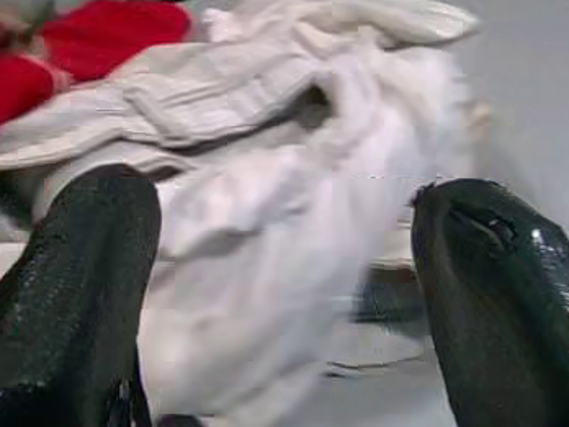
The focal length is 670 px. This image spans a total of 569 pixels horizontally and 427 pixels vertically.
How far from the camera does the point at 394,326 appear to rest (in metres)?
0.285

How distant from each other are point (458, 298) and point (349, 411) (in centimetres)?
19.2

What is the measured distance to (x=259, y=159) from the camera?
0.285 metres

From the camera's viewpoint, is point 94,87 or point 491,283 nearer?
point 491,283

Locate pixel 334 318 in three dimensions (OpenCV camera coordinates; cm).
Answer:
(1.8, 4.0, 26.0)

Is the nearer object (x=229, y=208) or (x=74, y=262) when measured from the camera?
(x=74, y=262)

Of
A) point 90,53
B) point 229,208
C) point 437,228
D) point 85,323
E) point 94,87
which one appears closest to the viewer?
point 85,323

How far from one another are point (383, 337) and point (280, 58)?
0.161 metres

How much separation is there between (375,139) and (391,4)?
38.8 cm

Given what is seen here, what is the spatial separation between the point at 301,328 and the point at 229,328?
2.9 cm

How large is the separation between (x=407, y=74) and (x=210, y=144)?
104 mm

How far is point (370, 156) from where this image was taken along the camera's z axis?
28.5 centimetres

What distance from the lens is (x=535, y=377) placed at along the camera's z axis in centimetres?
6.8

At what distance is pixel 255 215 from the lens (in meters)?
0.256

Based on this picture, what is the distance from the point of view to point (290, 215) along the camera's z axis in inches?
10.36

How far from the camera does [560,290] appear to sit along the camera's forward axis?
0.230 ft

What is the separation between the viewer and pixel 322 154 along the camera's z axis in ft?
0.939

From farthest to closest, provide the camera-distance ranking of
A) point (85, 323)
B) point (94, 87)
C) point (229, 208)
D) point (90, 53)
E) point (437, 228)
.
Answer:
point (90, 53) > point (94, 87) > point (229, 208) > point (437, 228) > point (85, 323)

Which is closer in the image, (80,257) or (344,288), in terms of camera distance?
(80,257)

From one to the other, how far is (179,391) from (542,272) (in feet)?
0.567

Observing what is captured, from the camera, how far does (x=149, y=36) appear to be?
0.589m

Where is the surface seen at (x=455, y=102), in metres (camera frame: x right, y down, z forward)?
(0.082, -0.054, 0.327)

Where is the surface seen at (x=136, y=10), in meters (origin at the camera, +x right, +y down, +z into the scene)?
(-0.138, -0.188, 0.600)
